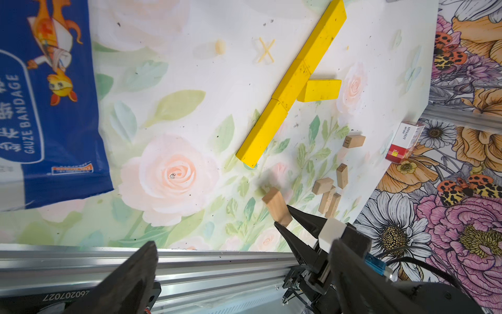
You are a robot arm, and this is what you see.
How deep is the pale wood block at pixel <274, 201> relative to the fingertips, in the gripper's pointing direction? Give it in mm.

161 millimeters

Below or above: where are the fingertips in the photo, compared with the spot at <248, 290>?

above

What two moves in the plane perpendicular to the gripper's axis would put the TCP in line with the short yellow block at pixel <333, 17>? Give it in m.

right: 0.118 meters, up: 0.131 meters

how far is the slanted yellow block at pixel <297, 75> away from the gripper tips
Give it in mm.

212 millimeters

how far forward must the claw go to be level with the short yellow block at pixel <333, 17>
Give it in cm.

22.0 centimeters

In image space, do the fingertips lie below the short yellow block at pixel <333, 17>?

yes

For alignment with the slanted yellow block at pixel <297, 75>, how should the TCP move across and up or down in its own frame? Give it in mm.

right: 69 millimeters, up: 67 millimeters

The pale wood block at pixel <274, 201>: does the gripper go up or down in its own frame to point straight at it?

down

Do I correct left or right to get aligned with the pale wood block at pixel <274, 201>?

right

